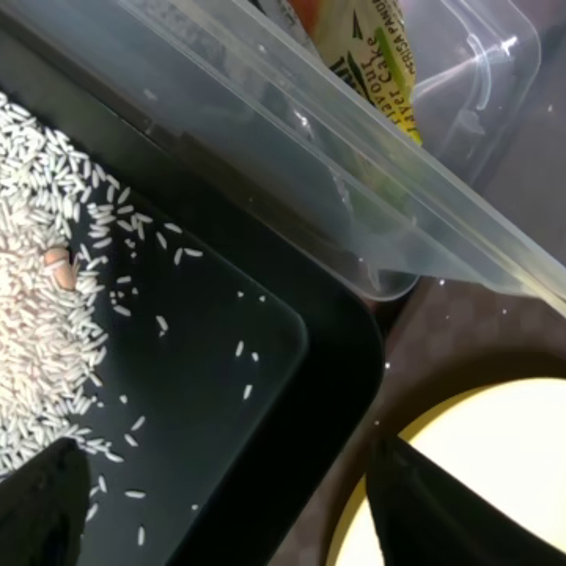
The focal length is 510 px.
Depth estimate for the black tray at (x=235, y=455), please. Roughly 204 millimeters
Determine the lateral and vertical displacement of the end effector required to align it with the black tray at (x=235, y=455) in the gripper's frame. Right by 6 millimeters, down by 79 millimeters
